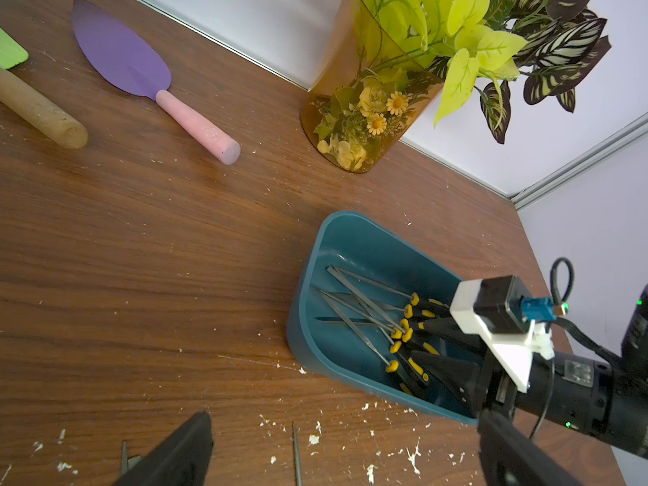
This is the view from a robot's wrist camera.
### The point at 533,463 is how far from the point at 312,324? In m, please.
Roughly 0.241 meters.

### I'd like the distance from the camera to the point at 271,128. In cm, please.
39.9 centimeters from the camera.

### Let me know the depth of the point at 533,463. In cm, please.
About 6.0 centimeters.

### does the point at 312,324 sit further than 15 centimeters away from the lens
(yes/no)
yes

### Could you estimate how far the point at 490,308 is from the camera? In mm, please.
Roughly 179 millimeters.

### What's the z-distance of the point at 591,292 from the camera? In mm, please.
It's roughly 564 millimeters from the lens.

